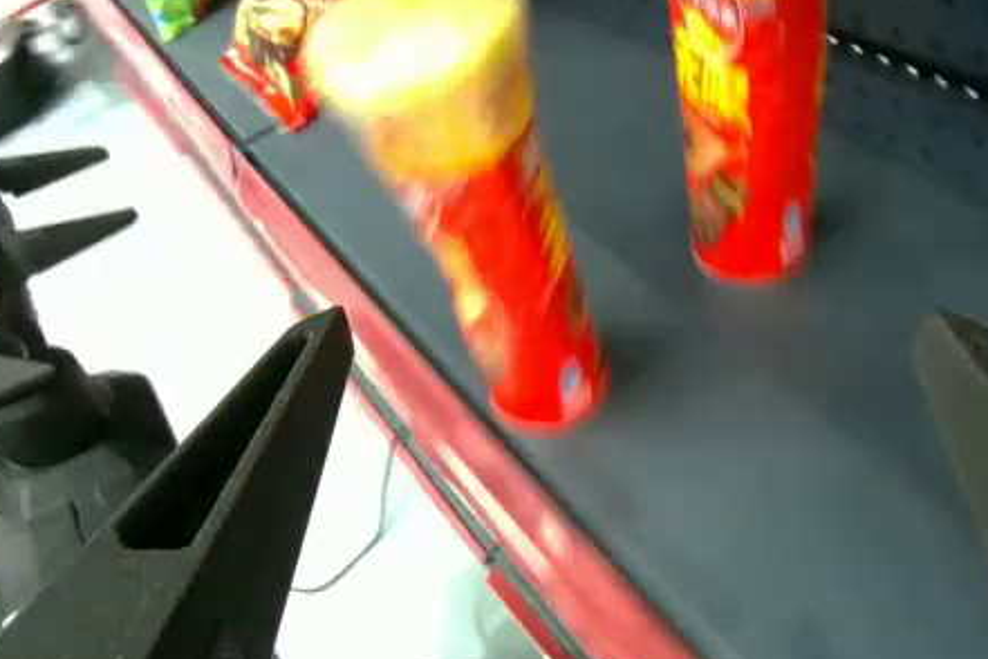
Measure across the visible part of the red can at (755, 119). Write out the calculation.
Actual size: about 6.1 cm
Edges: (684, 119), (818, 119)
Apparent size = 818 - 684 = 134 px
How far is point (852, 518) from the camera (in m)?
0.329
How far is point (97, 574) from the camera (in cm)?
7.4
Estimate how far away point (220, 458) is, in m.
0.091
